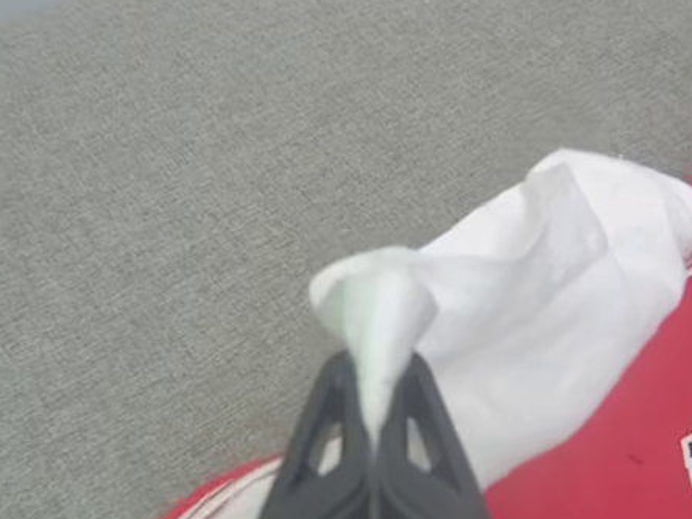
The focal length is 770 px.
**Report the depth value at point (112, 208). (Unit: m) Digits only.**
0.284

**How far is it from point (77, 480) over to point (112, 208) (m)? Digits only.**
0.103

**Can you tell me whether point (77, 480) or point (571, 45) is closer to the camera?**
point (77, 480)

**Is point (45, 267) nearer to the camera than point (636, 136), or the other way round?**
point (45, 267)

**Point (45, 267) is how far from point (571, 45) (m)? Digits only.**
0.242

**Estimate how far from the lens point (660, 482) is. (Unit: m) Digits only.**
0.225

